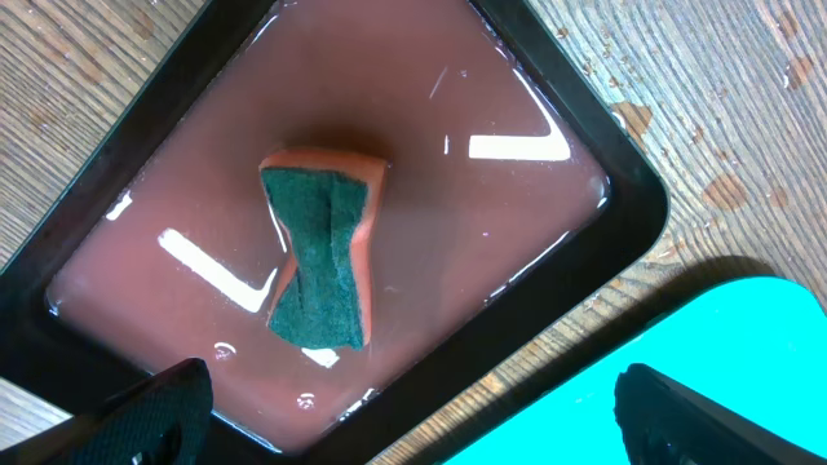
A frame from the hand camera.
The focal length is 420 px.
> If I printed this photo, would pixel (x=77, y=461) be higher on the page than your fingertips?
No.
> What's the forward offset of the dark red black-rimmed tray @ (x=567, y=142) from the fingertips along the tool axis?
Measured along the approach axis, the fingertips are short of the dark red black-rimmed tray @ (x=567, y=142) by 12.7 centimetres.
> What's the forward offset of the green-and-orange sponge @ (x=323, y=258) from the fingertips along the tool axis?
Measured along the approach axis, the fingertips are short of the green-and-orange sponge @ (x=323, y=258) by 9.3 centimetres.
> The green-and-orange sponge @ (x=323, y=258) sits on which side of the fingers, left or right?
Relative to the gripper, the green-and-orange sponge @ (x=323, y=258) is on the left.
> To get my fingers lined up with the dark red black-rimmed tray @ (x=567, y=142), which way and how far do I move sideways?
Lining my fingers up with the dark red black-rimmed tray @ (x=567, y=142) takes a sideways move of 7.3 centimetres right.
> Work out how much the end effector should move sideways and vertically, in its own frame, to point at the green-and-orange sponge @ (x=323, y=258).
To center the green-and-orange sponge @ (x=323, y=258) on the tool axis, the gripper moves 4.0 centimetres left and 2.0 centimetres down.
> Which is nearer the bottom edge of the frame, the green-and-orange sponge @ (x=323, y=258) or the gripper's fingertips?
The gripper's fingertips are closer to the bottom edge than the green-and-orange sponge @ (x=323, y=258).
